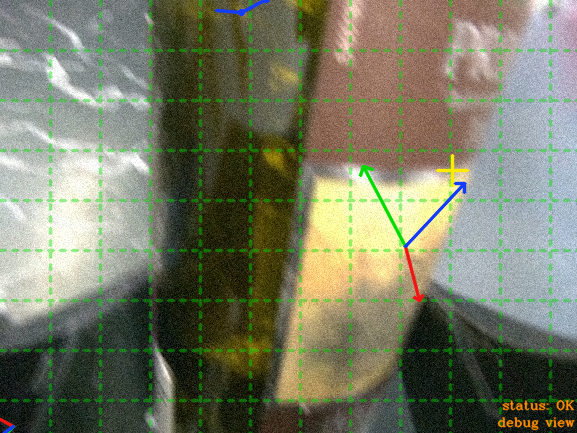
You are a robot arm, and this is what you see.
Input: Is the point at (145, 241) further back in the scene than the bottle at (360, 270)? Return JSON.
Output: {"answer": true}
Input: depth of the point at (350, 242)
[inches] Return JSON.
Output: {"answer_in": 3.1}
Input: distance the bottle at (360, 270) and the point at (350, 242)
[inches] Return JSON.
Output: {"answer_in": 0.3}
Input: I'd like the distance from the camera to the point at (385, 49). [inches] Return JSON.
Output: {"answer_in": 2.6}
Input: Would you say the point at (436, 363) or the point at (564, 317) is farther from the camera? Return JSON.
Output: {"answer": "point at (564, 317)"}
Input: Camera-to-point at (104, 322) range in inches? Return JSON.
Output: {"answer_in": 3.6}
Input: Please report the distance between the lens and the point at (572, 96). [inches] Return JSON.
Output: {"answer_in": 21.2}
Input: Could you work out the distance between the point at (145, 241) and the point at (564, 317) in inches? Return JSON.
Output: {"answer_in": 17.3}
